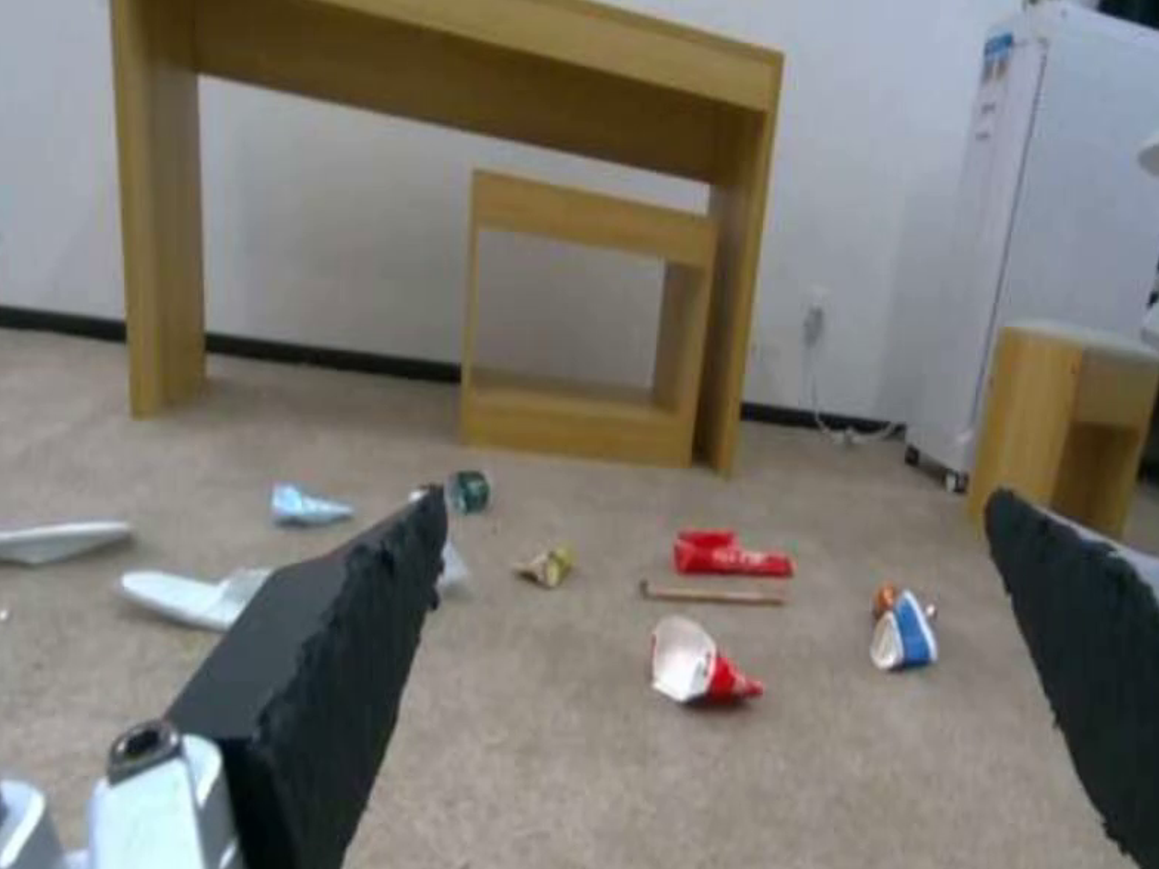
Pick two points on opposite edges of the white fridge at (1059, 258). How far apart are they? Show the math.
Actual size ≈ 60.8 cm
Opposite edges: (951, 230), (1152, 283)
Size in the image = √((1152 - 951)² + (283 - 230)²) = 208 px
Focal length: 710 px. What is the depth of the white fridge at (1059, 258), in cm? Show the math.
Distance = focal length × actual size / size in the image = 710 × 60.8 / 208 = 207.5 cm
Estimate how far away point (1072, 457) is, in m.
1.907
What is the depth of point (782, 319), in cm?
250.1
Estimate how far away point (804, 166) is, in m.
2.406
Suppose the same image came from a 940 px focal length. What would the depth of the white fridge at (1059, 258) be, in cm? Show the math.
Distance = focal length × actual size / size in the image = 940 × 60.8 / 208 = 274.8 cm
